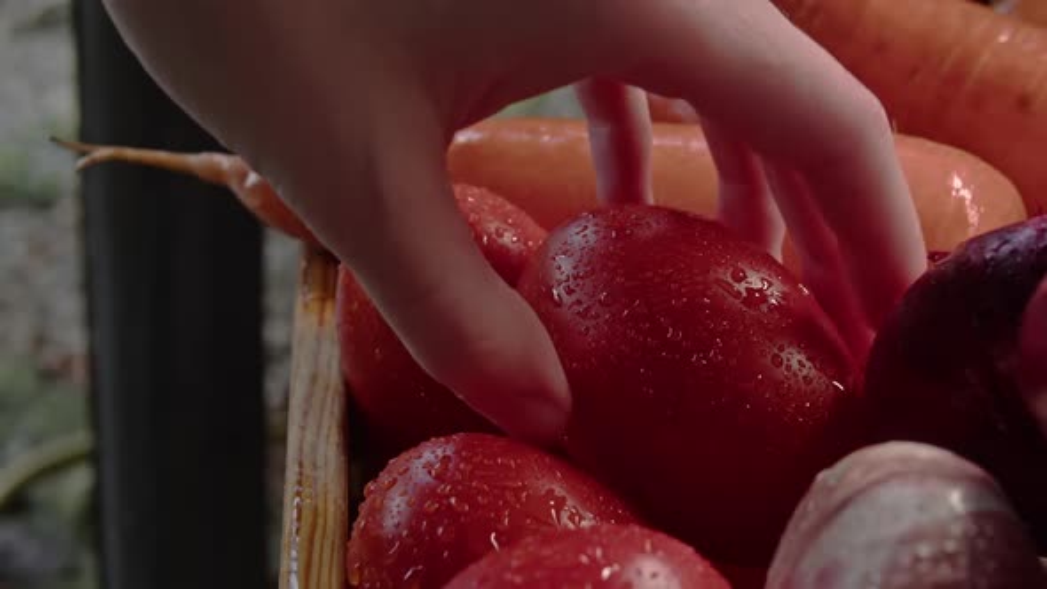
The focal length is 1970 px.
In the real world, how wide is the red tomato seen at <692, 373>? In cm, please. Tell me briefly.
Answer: Best guess: 5.8 centimetres.
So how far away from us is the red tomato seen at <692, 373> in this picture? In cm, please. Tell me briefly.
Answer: The red tomato seen at <692, 373> sits about 31.1 centimetres away.
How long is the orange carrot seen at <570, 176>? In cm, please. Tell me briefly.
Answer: I'd say 20.8 centimetres.
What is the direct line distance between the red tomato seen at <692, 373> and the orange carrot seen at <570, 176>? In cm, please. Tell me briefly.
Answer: Roughly 13.5 centimetres.
